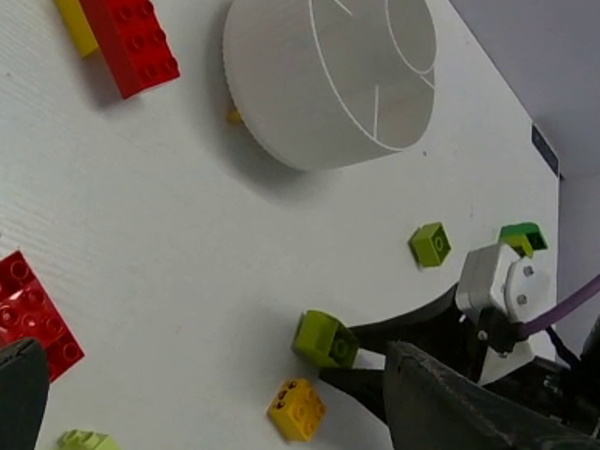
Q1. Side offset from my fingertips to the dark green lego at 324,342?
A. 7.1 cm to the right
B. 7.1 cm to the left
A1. A. 7.1 cm to the right

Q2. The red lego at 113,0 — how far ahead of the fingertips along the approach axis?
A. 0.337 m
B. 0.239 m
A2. B. 0.239 m

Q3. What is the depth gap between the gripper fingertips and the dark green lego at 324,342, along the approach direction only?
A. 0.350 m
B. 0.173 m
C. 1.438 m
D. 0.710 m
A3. B. 0.173 m

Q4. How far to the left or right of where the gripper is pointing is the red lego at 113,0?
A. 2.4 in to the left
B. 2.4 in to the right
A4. A. 2.4 in to the left

